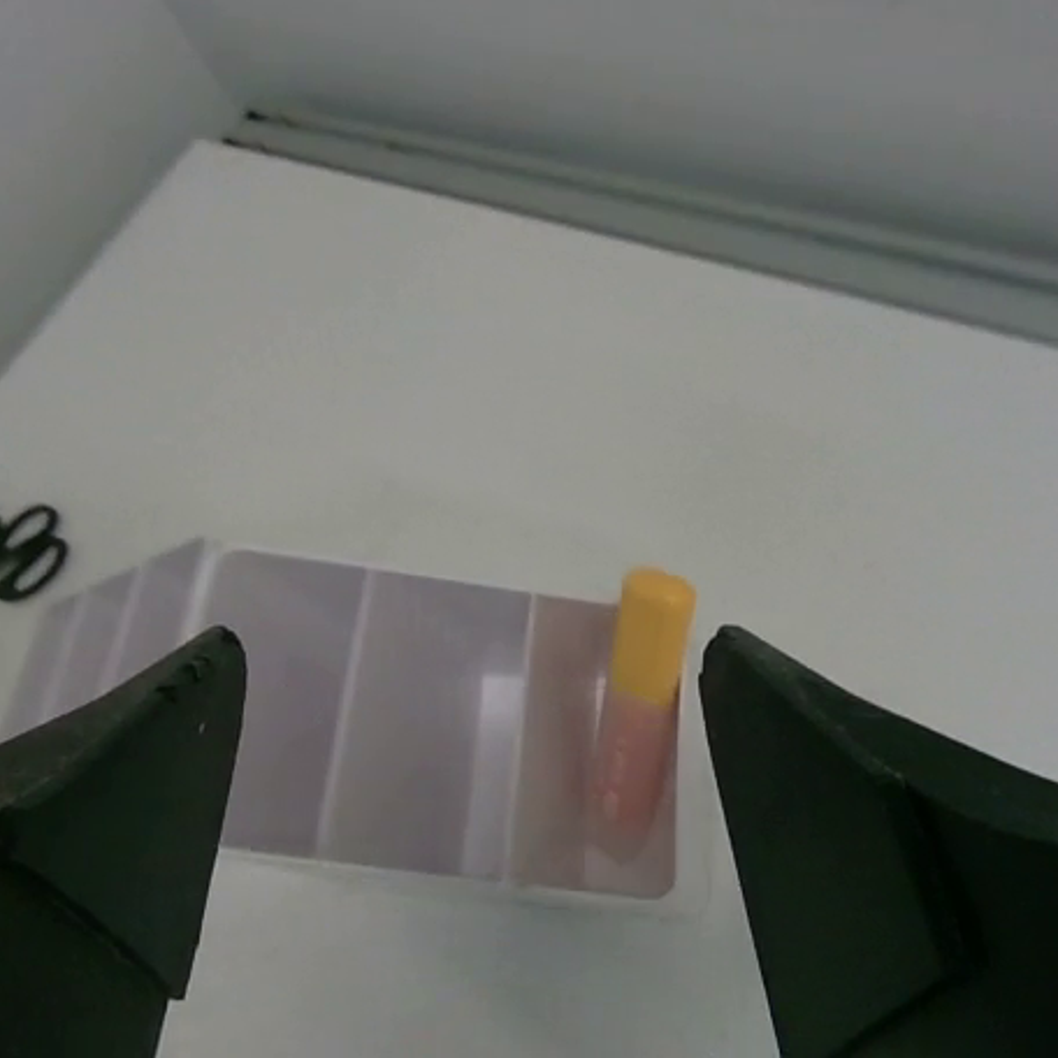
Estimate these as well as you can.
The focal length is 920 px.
<question>What gripper opening do I need for the yellow-orange cap (inches)? Answer in JSON.</question>
<answer>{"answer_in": 0.8}</answer>
<question>Camera distance of the yellow-orange cap (inches)? Answer in JSON.</question>
<answer>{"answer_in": 11.0}</answer>
<question>camera to the organiser at (418, 722) distance pls
Report lengths in inches. Answer in JSON.</question>
<answer>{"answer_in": 11.6}</answer>
